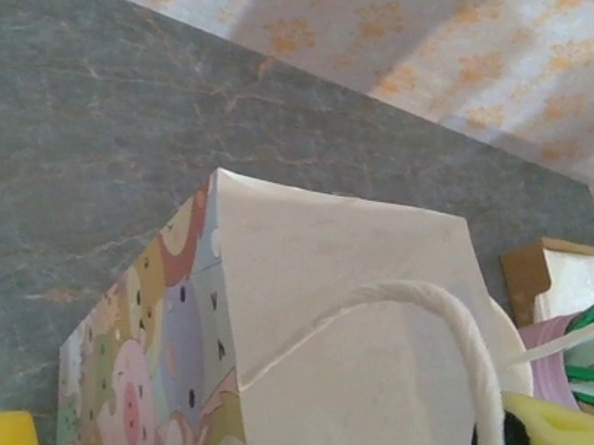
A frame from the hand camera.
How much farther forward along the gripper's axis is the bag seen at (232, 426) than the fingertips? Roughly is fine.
2 inches

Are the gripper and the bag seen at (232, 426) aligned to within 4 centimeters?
No

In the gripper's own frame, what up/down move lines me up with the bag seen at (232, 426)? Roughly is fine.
2 inches down

